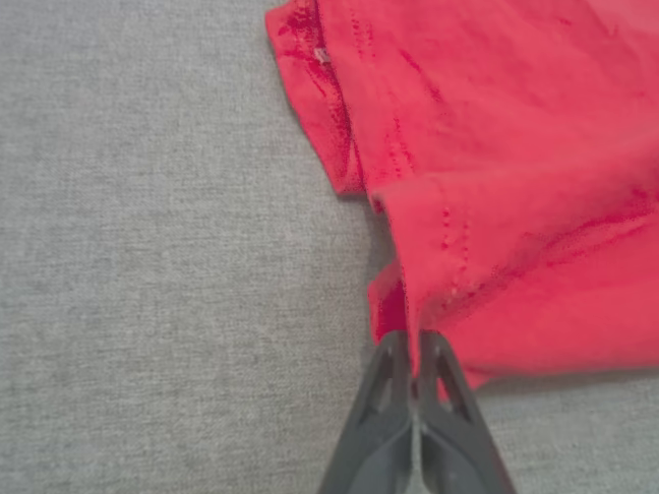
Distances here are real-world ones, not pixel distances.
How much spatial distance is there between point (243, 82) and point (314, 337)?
10.7 cm

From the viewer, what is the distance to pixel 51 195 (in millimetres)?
176

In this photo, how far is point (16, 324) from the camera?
15.5 centimetres

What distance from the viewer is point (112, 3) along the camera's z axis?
228 millimetres

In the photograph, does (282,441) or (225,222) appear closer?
(282,441)

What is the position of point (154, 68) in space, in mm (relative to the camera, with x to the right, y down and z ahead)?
(-65, -67, 207)

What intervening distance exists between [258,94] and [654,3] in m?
0.176

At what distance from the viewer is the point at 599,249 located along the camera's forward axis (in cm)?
16.2

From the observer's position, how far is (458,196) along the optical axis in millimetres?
142

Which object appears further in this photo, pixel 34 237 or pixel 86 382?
pixel 34 237

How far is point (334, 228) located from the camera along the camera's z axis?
0.173m

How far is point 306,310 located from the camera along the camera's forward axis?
6.27 inches

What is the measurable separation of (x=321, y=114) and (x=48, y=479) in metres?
0.139

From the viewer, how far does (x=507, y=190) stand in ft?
0.472

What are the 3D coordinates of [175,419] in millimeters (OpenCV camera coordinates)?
(-42, 47, 145)

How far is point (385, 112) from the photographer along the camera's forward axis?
7.14 inches

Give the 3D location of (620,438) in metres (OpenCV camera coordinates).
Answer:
(0.093, 0.062, 0.146)

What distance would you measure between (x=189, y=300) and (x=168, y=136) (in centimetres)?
6.4

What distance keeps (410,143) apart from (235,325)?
8.4cm

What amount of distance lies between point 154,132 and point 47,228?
47 millimetres

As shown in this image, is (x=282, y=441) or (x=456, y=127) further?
(x=456, y=127)
